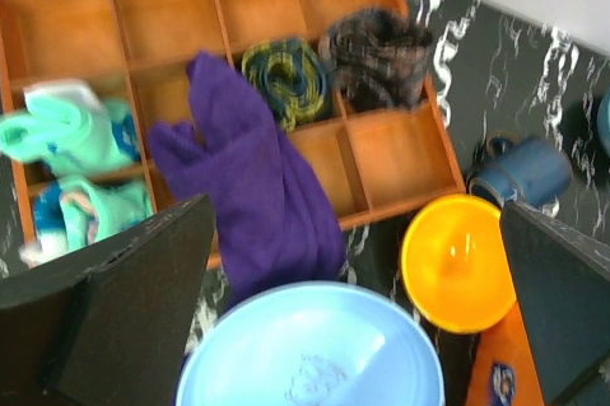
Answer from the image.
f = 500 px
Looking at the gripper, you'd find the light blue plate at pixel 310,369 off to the left in this shot.
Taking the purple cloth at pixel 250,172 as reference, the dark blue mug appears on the right side in the photo.
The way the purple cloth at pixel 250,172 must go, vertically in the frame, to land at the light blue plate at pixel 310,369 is down.
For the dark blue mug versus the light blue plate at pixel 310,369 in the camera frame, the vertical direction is up.
